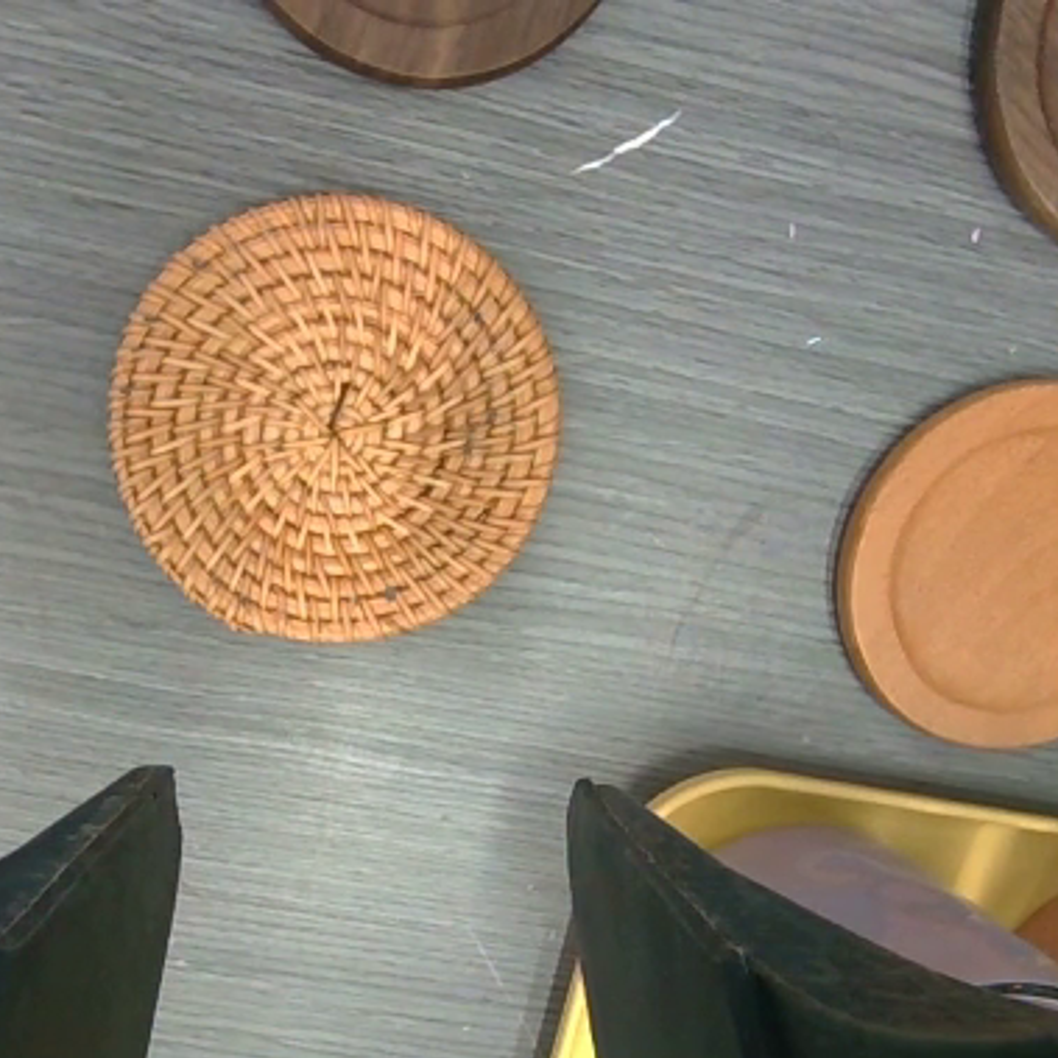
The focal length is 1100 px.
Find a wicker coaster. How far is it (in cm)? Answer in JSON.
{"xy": [339, 383], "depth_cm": 23.8}
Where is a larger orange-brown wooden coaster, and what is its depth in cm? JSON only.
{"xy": [1020, 565], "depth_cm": 26.0}
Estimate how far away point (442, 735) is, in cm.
26.7
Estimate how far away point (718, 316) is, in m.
0.246
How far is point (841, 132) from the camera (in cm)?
23.7
